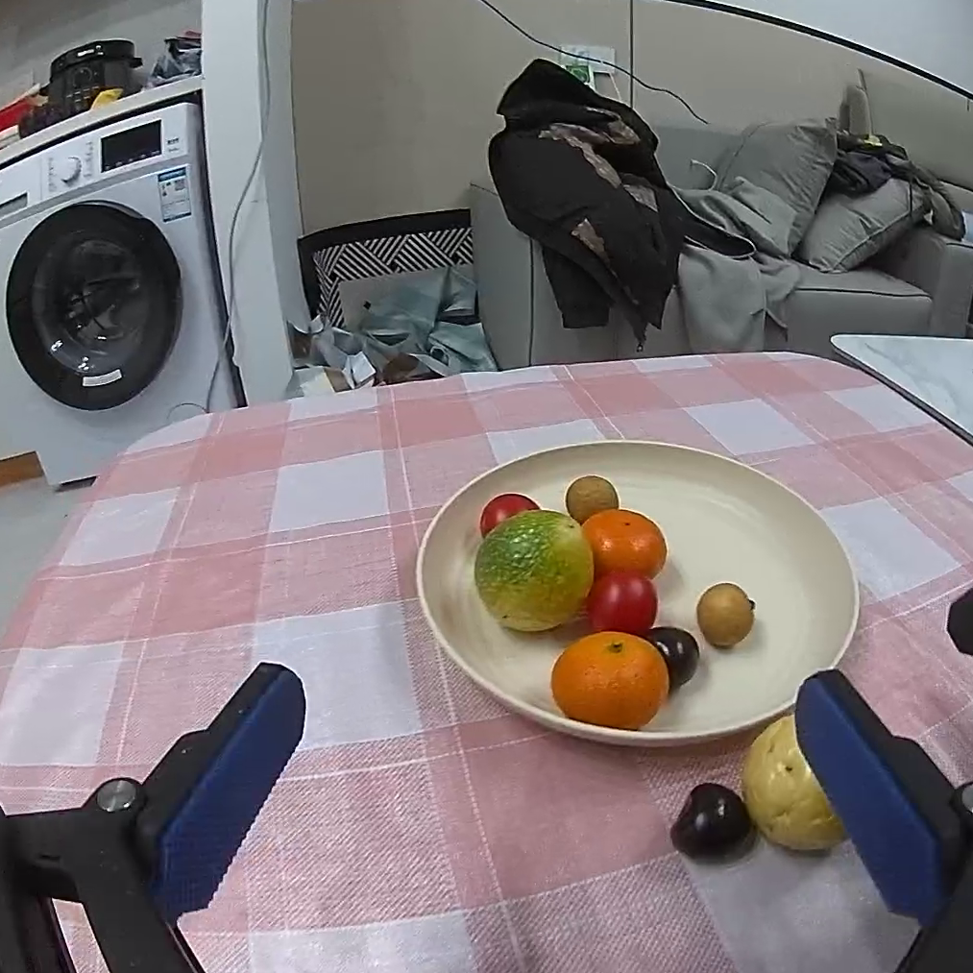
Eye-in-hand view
Question: Is it wrong to say the green passion fruit at column 534, row 571 isn't to the right of the yellow-green fruit at column 787, row 800?
a) yes b) no
Answer: b

Question: If this image were mirrored left-to-right, would the green passion fruit at column 534, row 571 then be to the right or left of the yellow-green fruit at column 787, row 800?
a) right b) left
Answer: a

Question: Does the dark cherry at column 673, row 656 appear somewhere other than left of the photo's centre?
a) no b) yes
Answer: b

Question: To put the washing machine at column 95, row 301 at the image centre by sliding the object itself, should it move left or right?
a) left b) right
Answer: b

